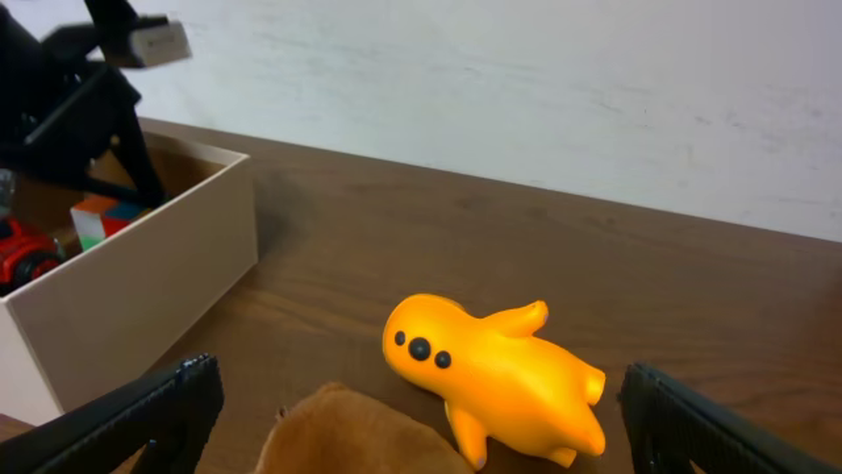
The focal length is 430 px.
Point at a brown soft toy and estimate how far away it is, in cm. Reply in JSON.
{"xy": [340, 435], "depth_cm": 19.5}
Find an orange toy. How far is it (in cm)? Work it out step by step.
Location: (516, 386)
Opposite edges: (412, 382), (604, 382)
Span in the image = 604 - 412 = 192 px
True span ≈ 11.5 cm
Distance from the camera = focal length * true span / span in the image = 430 * 11.5 / 192 = 25.8 cm
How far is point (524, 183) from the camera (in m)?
0.615
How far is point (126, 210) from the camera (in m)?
0.310
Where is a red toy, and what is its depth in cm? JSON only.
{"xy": [30, 252], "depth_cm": 30.4}
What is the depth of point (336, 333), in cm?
33.1
